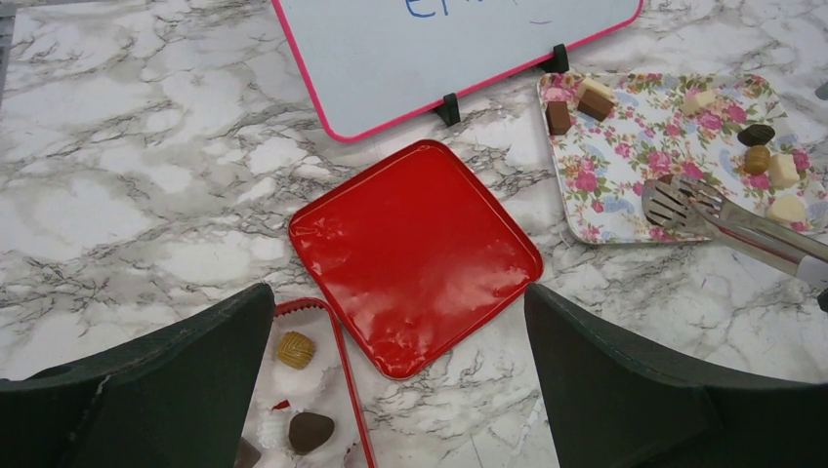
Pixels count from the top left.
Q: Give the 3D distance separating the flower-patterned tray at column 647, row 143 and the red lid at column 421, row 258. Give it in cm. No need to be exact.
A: 29 centimeters
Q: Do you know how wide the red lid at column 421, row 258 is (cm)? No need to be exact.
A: 19 centimeters
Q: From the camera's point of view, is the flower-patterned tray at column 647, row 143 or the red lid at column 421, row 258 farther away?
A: the flower-patterned tray
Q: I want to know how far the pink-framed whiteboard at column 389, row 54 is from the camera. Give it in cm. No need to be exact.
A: 40 centimeters
